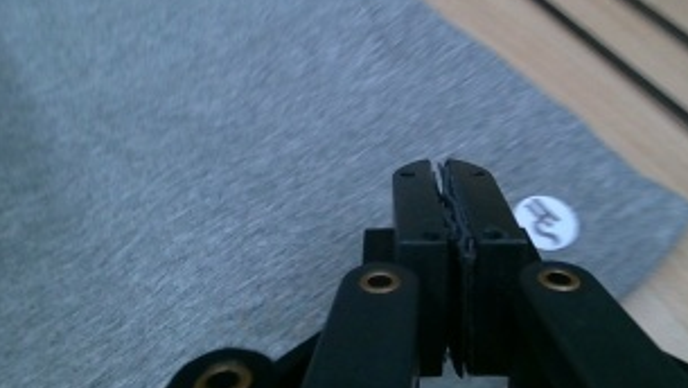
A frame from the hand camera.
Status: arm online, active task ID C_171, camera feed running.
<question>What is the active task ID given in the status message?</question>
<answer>The active task ID is C_171.</answer>
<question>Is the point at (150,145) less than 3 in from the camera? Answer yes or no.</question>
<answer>No.</answer>
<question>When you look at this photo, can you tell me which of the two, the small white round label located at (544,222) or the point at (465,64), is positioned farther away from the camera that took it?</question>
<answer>In terms of distance to the camera, between the small white round label located at (544,222) and the point at (465,64) the larger belongs to the point at (465,64).</answer>
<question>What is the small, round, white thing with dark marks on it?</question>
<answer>A round label or sticker</answer>
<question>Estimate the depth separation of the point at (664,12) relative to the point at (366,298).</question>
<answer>The camera's distance to the point at (664,12) is greater than its distance to the point at (366,298) by 4.5 in.</answer>
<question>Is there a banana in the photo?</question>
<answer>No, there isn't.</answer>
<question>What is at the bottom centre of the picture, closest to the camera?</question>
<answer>It is a black gripper with two jaws close together.</answer>
